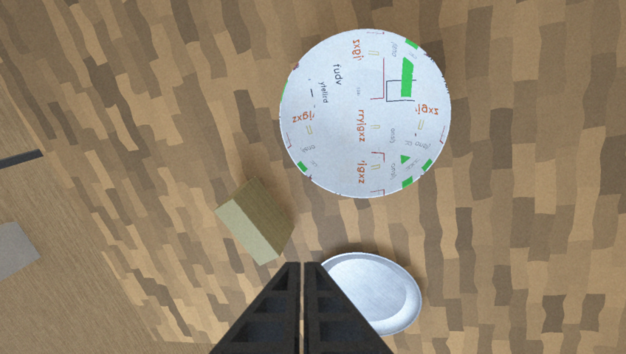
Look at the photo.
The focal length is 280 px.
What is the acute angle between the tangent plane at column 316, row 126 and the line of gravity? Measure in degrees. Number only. 46
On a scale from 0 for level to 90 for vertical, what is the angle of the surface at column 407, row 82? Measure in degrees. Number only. 44
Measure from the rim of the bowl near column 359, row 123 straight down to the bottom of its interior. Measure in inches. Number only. 2.9
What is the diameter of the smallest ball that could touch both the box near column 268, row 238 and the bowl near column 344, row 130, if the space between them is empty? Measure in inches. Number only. 4.5
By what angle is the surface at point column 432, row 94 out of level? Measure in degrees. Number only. 60
